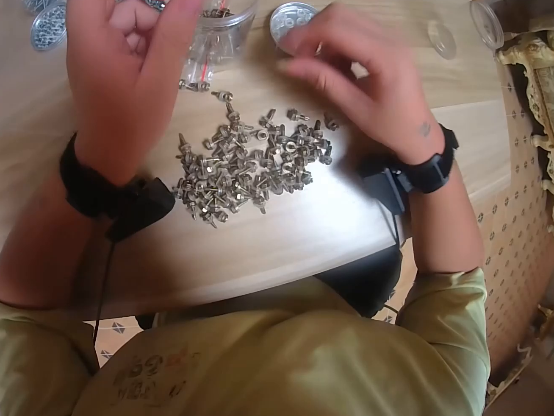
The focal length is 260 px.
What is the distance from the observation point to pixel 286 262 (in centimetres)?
28.9

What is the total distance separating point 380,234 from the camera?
0.304 m

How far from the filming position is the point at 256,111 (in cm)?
24.2

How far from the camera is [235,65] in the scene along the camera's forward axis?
225 millimetres

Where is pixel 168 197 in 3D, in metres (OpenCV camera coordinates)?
(-0.093, -0.009, 0.210)

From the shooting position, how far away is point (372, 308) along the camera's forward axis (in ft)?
1.463

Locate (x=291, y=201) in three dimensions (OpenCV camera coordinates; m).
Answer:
(0.015, -0.006, 0.272)

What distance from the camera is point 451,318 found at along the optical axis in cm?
22.4

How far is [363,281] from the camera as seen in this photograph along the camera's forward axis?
413mm

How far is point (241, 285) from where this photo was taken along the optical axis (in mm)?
287

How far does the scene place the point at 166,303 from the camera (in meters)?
0.283
